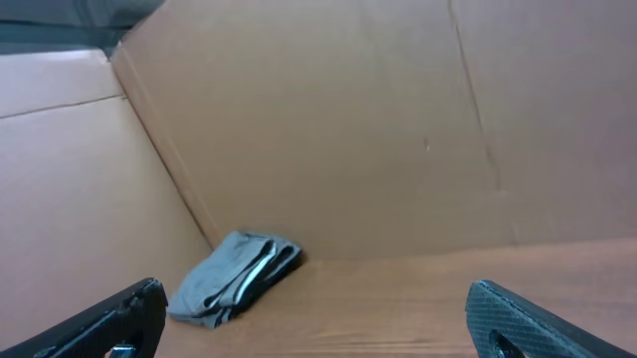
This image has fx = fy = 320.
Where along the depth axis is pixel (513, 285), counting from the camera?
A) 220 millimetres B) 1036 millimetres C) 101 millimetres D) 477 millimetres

D)

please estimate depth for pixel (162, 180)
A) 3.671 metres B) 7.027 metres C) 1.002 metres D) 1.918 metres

C)

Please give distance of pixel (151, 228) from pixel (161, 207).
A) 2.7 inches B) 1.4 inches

A)

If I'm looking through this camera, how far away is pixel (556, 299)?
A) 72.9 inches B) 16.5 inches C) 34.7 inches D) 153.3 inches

B)

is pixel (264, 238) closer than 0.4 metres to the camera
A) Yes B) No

B)

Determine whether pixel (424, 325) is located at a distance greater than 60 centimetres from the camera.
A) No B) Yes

A)

